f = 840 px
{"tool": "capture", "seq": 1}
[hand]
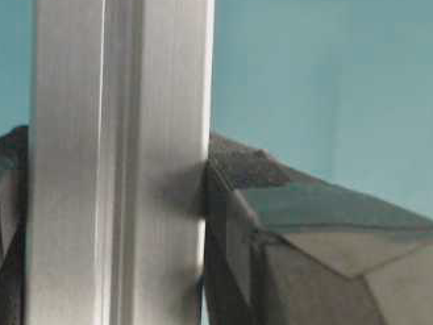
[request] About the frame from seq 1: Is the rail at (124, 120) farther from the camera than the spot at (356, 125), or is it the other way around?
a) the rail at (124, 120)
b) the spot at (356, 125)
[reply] b
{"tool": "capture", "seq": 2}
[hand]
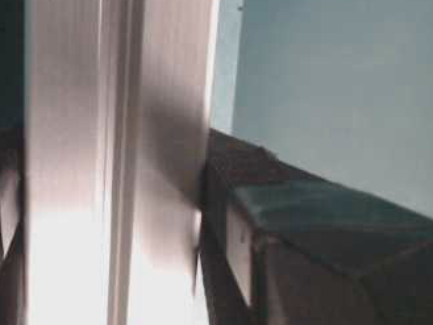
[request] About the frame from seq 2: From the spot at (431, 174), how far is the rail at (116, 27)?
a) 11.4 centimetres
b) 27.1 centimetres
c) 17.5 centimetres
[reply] a
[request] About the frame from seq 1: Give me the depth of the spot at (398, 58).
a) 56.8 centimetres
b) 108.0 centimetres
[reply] a
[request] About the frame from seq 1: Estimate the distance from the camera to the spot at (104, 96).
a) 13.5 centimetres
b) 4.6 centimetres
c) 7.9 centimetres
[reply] a
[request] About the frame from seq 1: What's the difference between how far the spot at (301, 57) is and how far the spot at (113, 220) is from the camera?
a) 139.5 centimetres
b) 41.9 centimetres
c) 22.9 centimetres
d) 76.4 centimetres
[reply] b
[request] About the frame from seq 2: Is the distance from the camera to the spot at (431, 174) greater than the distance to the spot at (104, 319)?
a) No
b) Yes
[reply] b
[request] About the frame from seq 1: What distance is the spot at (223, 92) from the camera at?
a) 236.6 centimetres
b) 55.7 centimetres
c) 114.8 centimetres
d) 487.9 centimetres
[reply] b
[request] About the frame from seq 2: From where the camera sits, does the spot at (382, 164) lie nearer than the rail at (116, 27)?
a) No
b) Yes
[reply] a
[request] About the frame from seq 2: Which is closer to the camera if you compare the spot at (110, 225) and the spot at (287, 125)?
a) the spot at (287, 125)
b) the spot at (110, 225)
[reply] b
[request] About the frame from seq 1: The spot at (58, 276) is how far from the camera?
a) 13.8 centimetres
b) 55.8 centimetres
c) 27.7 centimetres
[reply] a
